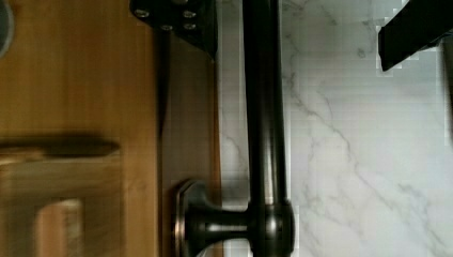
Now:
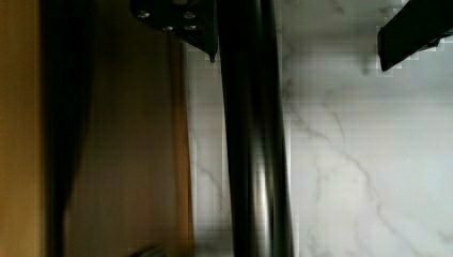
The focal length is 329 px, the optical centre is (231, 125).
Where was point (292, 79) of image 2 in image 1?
[295, 72]
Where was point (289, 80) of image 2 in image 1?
[293, 73]
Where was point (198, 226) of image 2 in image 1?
[223, 176]
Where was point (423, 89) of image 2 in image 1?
[391, 81]
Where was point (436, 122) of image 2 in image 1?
[400, 105]
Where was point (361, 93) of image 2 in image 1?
[346, 83]
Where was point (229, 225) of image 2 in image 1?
[246, 177]
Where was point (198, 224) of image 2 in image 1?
[223, 173]
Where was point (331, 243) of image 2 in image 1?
[320, 191]
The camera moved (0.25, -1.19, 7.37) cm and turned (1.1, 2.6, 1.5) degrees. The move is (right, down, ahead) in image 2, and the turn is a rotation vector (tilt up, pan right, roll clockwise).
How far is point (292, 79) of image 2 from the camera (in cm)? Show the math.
Match in image 1: (295, 72)
Lens distortion: small
Without the rotation = (295, 72) rotated by (-1.1, -2.6, -1.5) degrees = (278, 77)
Parallax in x = 278 - 292 = -14 px
Pixels from centre = 278 - 231 = 47 px
Depth = (focal length * move right - pixels from centre * move ahead) / parallax = (329 * 0.25 - 47 * 7.37) / (-14) = (82.25 - 346.39) / (-14) = -264.14 / (-14) = 18.9 cm
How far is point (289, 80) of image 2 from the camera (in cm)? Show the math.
Match in image 1: (293, 73)
Lens distortion: small
Without the rotation = (293, 73) rotated by (-1.1, -2.6, -1.5) degrees = (276, 78)
Parallax in x = 276 - 289 = -13 px
Pixels from centre = 276 - 231 = 45 px
Depth = (focal length * move right - pixels from centre * move ahead) / parallax = (329 * 0.25 - 45 * 7.37) / (-13) = (82.25 - 331.65) / (-13) = -249.4 / (-13) = 19.2 cm
